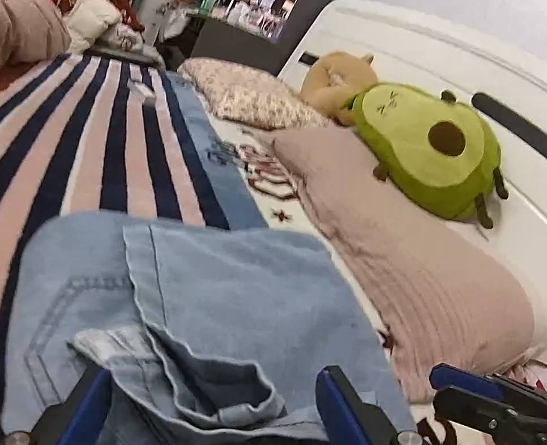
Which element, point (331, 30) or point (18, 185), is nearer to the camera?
point (18, 185)

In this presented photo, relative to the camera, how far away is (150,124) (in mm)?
633

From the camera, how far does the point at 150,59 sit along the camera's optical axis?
1.70 meters

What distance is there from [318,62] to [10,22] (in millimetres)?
977

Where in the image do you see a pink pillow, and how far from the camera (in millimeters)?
(415,271), 422 millimeters

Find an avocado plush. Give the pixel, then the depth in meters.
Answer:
[427,152], 0.666 meters

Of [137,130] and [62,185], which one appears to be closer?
[62,185]

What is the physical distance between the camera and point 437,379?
20.8 cm

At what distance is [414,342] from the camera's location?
35.7 centimetres

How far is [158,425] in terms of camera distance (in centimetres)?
11.1

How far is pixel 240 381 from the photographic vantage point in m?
0.14

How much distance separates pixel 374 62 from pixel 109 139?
36.86 inches

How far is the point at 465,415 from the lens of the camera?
149 millimetres

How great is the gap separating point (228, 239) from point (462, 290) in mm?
335

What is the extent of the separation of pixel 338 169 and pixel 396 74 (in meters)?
0.59

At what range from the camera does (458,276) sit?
1.408ft

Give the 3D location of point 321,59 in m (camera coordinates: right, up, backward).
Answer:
(0.191, 0.593, -1.159)

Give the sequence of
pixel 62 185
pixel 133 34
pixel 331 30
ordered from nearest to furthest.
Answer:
pixel 62 185 < pixel 331 30 < pixel 133 34

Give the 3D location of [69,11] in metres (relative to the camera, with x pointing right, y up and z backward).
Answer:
(-1.025, 1.232, -1.412)
